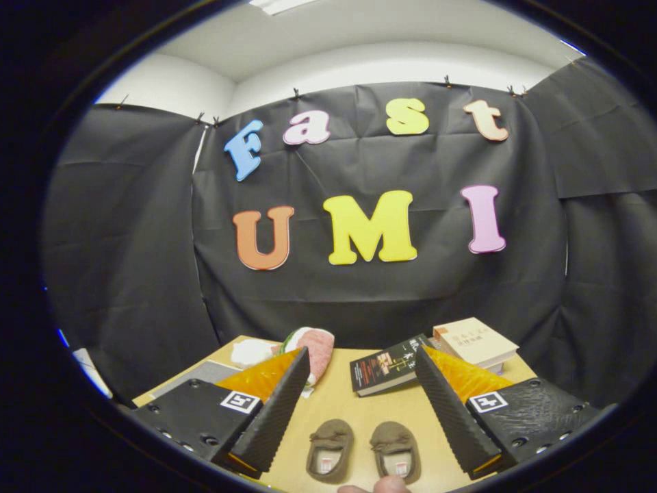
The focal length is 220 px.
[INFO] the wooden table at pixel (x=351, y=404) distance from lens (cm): 43.6
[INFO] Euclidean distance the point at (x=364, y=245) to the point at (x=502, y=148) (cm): 82.6
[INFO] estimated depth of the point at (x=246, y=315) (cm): 101.5
